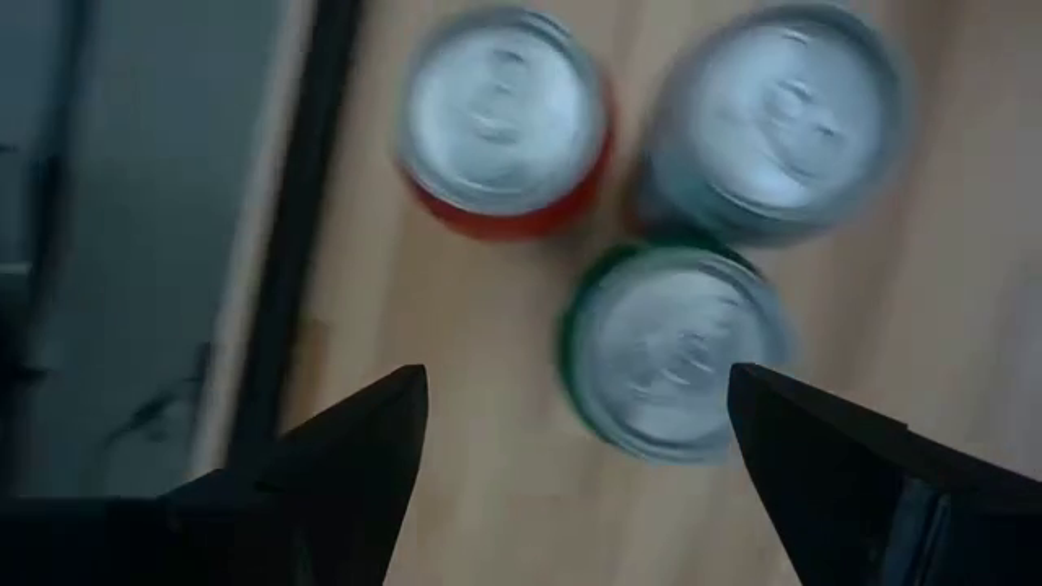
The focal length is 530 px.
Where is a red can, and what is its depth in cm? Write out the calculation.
Position in the image: (507, 113)
Endpoints: (399, 123), (611, 123)
Size in pixels = 611 − 399 = 212 px
True size ≈ 5.3 cm
Distance from the camera = focal length × true size / size in pixels = 530 × 5.3 / 212 = 13.2 cm
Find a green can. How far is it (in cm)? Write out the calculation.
Position in the image: (676, 352)
Endpoints: (604, 440), (725, 257)
Size in pixels = √((725 − 604)² + (440 − 257)²) = 219 px
True size ≈ 5.5 cm
Distance from the camera = focal length × true size / size in pixels = 530 × 5.5 / 219 = 13.3 cm
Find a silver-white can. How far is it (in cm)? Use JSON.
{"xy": [782, 113], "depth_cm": 12.7}
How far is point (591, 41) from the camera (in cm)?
24.6
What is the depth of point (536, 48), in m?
0.130
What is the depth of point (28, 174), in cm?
121.0
